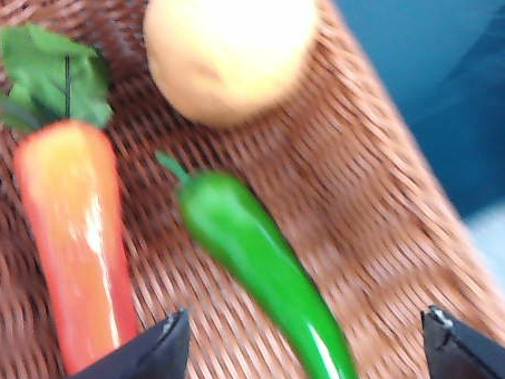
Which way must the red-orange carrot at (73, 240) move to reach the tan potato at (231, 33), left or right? Right
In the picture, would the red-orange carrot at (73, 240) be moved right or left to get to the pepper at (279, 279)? Right
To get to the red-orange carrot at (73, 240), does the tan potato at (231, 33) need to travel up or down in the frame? Down
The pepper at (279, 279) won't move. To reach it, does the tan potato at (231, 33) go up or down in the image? Down
